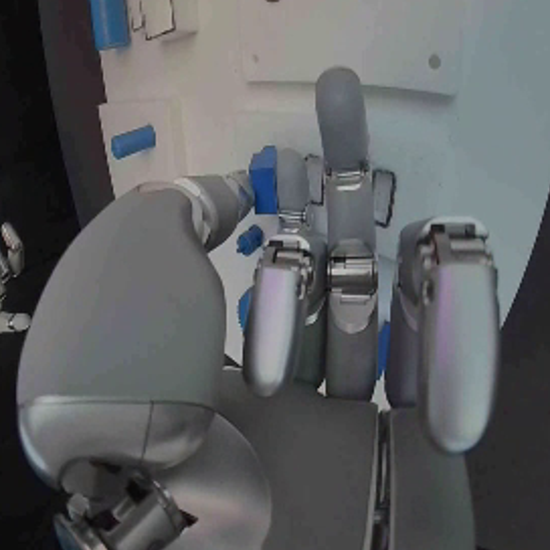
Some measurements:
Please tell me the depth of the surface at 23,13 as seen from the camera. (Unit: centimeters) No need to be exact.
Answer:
Its depth is about 41cm.
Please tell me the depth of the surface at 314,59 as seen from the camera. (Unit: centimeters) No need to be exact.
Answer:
Its depth is about 11cm.
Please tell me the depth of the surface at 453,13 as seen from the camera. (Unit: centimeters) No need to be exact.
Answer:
Its depth is about 8cm.
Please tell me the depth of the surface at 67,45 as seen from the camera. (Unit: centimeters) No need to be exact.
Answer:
Its depth is about 24cm.
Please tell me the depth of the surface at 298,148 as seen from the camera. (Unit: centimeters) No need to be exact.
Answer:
Its depth is about 14cm.
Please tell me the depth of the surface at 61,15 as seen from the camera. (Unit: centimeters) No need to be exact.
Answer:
Its depth is about 22cm.
